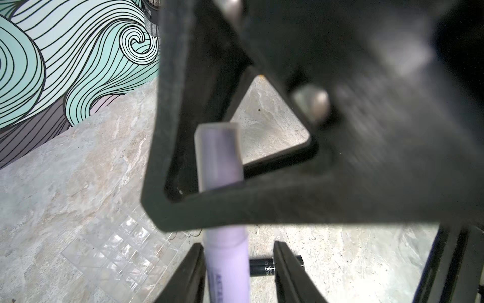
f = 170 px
the pale lavender tube less than 10 millimeters from the end effector fingertips
True or false?
false
